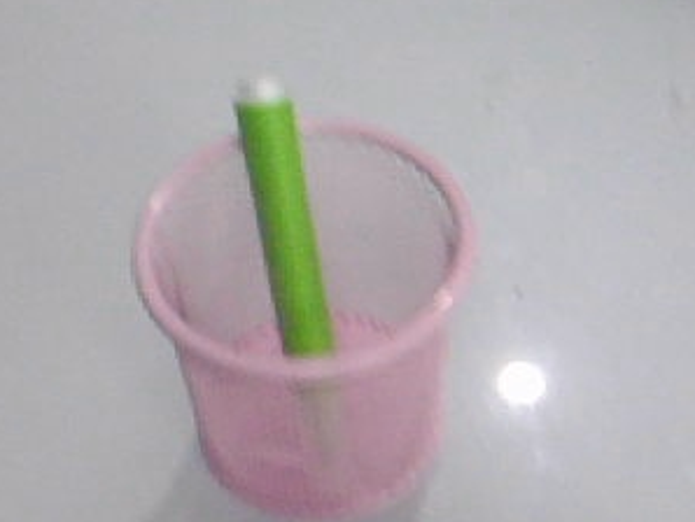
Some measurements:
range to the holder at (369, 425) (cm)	31.4
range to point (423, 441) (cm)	35.0
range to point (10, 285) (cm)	42.2
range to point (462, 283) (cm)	29.1
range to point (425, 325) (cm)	28.3
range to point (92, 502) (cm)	36.7
